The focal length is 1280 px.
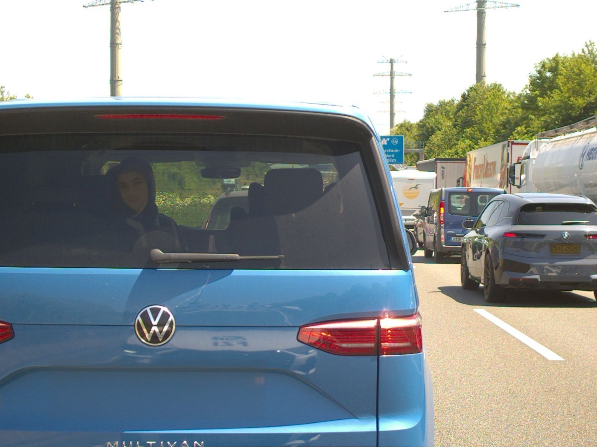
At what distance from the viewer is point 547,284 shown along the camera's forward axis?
18.6m

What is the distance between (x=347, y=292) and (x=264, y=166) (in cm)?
50

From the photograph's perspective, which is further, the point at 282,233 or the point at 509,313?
the point at 509,313

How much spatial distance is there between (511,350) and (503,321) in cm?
314

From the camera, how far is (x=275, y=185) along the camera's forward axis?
13.7 ft

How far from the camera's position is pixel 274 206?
4241 millimetres

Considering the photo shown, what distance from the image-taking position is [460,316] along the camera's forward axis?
17113mm

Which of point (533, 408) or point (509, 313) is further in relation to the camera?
point (509, 313)

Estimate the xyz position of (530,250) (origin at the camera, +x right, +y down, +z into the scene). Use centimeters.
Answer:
(337, 40, 1858)

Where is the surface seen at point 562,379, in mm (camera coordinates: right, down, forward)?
(2275, 1337, 11000)

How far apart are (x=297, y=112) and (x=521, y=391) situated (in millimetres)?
6388

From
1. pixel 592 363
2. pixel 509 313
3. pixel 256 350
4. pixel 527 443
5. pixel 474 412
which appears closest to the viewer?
pixel 256 350

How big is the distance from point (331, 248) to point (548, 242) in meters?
14.5

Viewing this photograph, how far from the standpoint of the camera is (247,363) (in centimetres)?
409

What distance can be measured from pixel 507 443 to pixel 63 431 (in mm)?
4508

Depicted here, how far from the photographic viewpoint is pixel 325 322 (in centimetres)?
409

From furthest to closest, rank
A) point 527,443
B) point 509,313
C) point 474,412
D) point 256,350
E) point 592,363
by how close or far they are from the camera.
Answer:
point 509,313 > point 592,363 > point 474,412 > point 527,443 > point 256,350

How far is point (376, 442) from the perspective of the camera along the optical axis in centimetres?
412

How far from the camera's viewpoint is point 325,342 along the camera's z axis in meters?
4.13

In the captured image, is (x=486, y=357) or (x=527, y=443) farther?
(x=486, y=357)

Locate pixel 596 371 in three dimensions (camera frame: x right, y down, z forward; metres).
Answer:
(2.69, 1.34, 11.53)

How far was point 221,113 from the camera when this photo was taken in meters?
4.16

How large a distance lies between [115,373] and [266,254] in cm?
67
